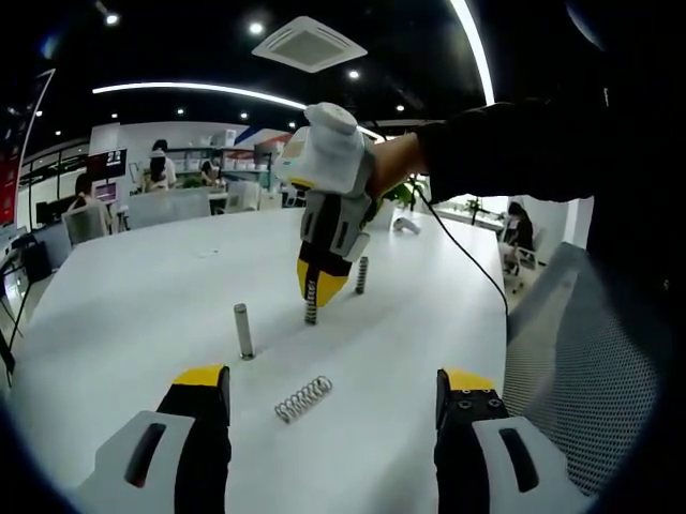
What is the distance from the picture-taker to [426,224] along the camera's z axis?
49.22 inches

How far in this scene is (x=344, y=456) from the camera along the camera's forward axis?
11.5 centimetres

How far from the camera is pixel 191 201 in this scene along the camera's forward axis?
97.3cm

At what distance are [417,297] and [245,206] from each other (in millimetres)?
2648

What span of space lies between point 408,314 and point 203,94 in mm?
5084

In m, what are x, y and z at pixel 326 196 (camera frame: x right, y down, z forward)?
(-0.014, -0.073, 0.233)

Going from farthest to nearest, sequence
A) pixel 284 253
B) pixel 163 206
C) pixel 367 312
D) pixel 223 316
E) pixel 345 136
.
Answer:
1. pixel 163 206
2. pixel 284 253
3. pixel 367 312
4. pixel 223 316
5. pixel 345 136

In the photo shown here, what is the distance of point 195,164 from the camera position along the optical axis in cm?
344.3

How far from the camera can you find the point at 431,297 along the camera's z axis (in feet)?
1.200

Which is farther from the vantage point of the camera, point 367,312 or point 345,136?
point 367,312

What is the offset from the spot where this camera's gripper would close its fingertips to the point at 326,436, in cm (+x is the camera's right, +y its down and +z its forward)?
(-1.3, 6.6, 1.5)

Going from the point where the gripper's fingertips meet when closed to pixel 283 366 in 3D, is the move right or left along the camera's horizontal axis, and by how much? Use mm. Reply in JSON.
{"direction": "left", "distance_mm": 57}

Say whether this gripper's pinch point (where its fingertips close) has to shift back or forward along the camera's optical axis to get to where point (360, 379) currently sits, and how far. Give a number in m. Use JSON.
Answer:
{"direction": "forward", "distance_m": 0.075}

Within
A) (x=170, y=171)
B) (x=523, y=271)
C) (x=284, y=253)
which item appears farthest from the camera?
(x=523, y=271)

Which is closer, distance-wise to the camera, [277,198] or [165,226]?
[165,226]

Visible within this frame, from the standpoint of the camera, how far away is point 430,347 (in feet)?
0.781

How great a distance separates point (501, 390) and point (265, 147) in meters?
4.643

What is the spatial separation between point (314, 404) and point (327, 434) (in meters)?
0.031

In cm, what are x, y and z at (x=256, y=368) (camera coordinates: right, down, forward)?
(-7.8, 9.7, 18.8)

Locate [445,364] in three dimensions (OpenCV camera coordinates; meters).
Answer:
(0.114, 0.107, 0.210)

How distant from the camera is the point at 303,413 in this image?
14.9 centimetres

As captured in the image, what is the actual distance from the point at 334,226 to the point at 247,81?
14.154 feet

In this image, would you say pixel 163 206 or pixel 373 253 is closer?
pixel 373 253

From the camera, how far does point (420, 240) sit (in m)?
0.807

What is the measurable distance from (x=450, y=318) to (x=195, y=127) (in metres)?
5.004

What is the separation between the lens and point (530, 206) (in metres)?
3.095

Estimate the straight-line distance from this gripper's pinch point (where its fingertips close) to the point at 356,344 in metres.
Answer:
0.128
